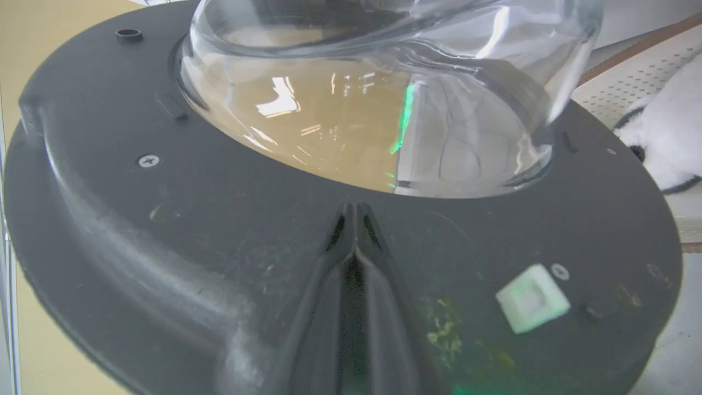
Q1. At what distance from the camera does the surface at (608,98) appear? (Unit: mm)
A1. 400 millimetres, roughly.

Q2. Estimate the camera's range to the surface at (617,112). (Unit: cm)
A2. It's roughly 42.1 centimetres from the lens.

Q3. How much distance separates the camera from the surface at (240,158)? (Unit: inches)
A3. 5.0 inches.

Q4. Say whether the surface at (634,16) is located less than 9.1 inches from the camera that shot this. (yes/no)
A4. no

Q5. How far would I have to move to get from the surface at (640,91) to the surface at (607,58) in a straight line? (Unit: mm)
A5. Best guess: 98 millimetres.

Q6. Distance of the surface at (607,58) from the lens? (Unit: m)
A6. The surface at (607,58) sits about 0.341 metres away.

